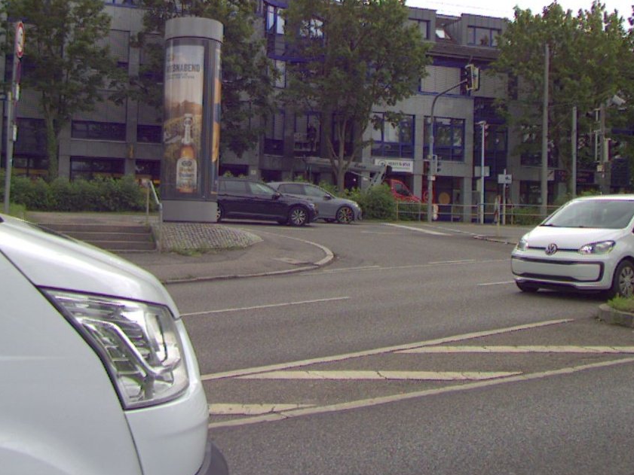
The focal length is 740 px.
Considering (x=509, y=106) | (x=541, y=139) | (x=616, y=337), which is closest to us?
(x=616, y=337)

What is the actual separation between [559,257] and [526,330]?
416 centimetres

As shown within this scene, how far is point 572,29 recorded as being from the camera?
4785 centimetres

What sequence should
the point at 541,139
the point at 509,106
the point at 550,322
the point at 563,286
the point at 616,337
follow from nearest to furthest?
1. the point at 616,337
2. the point at 550,322
3. the point at 563,286
4. the point at 541,139
5. the point at 509,106

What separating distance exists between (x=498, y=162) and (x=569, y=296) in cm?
4284

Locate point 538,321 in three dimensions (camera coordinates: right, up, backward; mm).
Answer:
(2302, -835, -8411)

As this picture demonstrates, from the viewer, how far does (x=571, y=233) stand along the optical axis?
11790mm

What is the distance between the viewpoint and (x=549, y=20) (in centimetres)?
4723

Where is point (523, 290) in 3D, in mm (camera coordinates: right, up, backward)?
(2919, -708, -11401)

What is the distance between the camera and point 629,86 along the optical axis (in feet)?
162

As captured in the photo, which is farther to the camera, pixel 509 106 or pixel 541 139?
pixel 509 106

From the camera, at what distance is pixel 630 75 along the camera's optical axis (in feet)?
161

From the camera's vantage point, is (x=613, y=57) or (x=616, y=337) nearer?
(x=616, y=337)

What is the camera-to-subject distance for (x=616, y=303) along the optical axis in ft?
29.1

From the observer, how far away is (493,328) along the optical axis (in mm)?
7959

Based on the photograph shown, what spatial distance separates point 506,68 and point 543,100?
6.33m

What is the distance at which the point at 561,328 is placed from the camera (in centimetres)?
807

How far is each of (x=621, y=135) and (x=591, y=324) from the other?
157ft

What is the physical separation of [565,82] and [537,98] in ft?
20.8

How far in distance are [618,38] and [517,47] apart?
8.45 meters

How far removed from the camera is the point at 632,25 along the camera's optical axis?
53.3 metres

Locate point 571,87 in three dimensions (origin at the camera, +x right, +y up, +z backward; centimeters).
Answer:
(1505, 881, -4687)

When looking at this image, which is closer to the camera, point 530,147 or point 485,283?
point 485,283
